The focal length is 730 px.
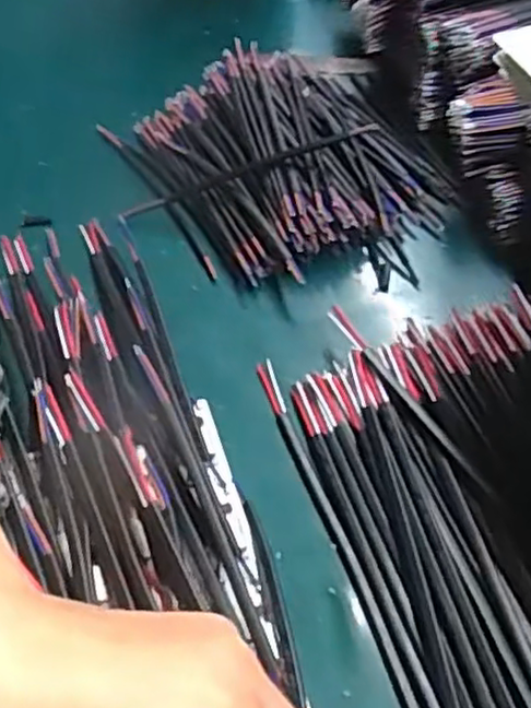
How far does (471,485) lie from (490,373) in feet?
0.178

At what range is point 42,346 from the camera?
0.341 m

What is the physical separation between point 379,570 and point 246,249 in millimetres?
168

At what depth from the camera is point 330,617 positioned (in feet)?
0.905

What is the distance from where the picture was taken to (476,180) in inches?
14.21

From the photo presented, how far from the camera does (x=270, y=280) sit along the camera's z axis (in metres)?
0.364

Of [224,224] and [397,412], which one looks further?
[224,224]

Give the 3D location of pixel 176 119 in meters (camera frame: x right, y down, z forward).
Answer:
(-0.052, -0.138, 0.428)

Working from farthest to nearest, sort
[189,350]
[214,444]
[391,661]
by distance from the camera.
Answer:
1. [189,350]
2. [214,444]
3. [391,661]

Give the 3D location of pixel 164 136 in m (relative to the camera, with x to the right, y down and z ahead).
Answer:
(-0.058, -0.127, 0.423)

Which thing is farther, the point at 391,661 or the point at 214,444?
the point at 214,444

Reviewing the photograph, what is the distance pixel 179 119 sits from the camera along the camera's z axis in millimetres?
427

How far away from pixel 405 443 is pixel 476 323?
71 millimetres

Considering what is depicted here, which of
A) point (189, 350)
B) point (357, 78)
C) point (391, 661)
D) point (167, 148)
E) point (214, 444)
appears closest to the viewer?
point (391, 661)

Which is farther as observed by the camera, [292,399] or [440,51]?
[440,51]

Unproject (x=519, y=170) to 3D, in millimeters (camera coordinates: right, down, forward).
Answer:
(123, -89, 344)

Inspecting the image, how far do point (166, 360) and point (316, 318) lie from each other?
9.3cm

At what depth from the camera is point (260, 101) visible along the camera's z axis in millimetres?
410

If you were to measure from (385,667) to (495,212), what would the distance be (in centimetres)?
22.0

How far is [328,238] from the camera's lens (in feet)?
1.175

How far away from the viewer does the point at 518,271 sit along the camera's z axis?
0.368 m

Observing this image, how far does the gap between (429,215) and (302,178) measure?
73 millimetres

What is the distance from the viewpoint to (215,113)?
0.418 m
